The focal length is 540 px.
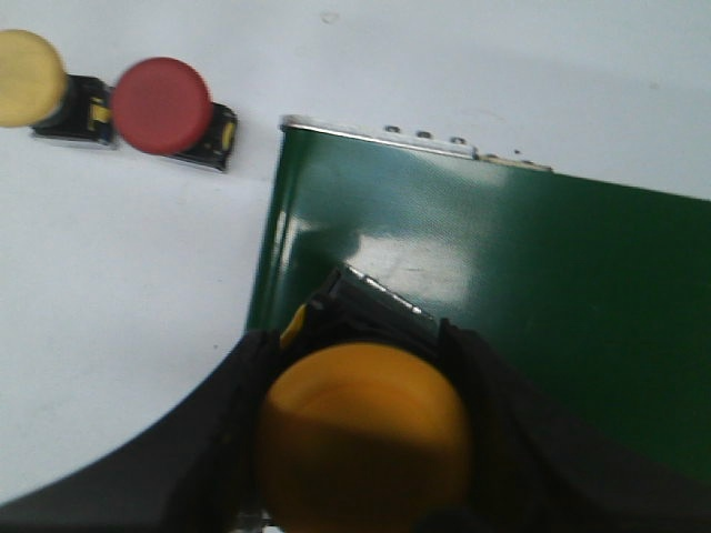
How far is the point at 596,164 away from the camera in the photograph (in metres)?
0.295

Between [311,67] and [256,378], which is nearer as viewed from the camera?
[256,378]

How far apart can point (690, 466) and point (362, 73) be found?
0.235 meters

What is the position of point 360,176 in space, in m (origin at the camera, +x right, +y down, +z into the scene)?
(0.002, -0.027, 0.220)

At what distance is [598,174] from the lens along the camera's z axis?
295 millimetres

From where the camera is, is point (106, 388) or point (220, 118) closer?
point (220, 118)

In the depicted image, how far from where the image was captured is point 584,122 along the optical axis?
11.64 inches

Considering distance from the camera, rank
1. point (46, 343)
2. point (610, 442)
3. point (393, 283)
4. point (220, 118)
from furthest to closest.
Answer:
point (46, 343) > point (220, 118) > point (393, 283) > point (610, 442)

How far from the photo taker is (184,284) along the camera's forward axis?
0.929 feet

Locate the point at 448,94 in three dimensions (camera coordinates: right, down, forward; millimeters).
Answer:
(49, -79, 293)

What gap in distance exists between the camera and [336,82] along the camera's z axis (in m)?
0.290

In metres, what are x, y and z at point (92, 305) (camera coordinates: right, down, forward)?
(-0.135, 0.033, 0.281)

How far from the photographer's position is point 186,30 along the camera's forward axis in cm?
28.7

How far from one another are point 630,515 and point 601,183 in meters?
0.188

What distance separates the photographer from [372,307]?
14.1 cm

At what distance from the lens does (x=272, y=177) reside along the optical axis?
11.30 inches

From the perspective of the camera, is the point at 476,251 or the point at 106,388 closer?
the point at 476,251

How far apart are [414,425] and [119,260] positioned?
9.11 inches

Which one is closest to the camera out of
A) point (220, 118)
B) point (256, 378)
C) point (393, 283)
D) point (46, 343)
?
point (256, 378)

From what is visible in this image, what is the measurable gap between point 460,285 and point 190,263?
143 mm

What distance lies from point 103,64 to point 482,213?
209mm

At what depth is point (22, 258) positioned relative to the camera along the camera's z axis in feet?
0.917

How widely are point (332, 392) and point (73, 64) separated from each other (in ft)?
0.871
